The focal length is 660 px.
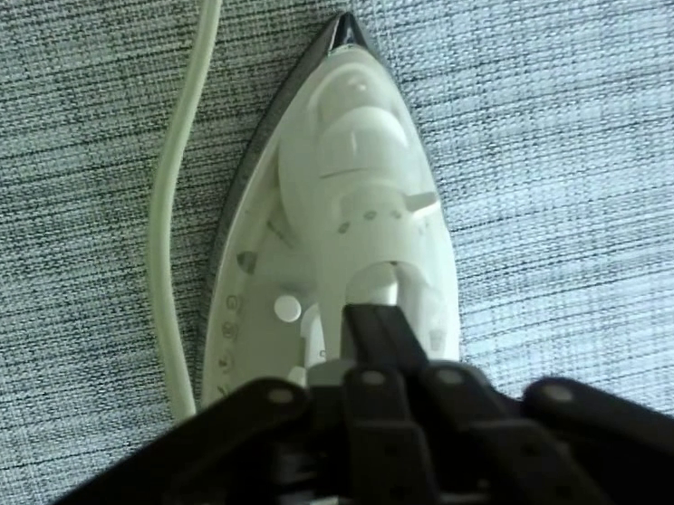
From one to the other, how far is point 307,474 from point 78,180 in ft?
0.665

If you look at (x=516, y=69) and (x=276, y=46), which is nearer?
(x=276, y=46)

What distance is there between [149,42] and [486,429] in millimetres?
225

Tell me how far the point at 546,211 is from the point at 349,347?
19.2cm

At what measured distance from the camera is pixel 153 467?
0.097 meters

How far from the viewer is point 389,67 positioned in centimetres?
29.1

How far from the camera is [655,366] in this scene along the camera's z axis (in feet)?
1.124

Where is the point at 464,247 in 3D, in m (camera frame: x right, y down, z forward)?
(0.057, -0.002, 0.315)

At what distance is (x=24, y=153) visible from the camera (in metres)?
0.273

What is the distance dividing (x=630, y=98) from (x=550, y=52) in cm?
4.3

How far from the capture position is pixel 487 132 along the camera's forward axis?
30.5cm

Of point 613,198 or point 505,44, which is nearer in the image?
point 505,44

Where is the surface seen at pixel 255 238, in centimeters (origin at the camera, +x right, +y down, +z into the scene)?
(-3.2, -0.5, 25.4)

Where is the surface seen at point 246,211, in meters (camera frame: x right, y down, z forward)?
(-0.035, -0.016, 0.254)

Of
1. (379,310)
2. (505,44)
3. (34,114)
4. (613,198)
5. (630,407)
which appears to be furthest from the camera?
(613,198)

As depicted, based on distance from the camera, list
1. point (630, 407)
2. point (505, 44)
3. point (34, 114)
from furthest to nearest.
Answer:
point (505, 44)
point (34, 114)
point (630, 407)

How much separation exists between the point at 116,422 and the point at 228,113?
154mm

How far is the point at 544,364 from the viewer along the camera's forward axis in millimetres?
333

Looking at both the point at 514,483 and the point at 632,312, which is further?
the point at 632,312

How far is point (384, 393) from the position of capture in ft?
0.405

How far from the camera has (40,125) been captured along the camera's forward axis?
271 mm

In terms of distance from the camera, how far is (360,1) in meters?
0.283

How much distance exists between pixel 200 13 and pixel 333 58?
6.1 cm
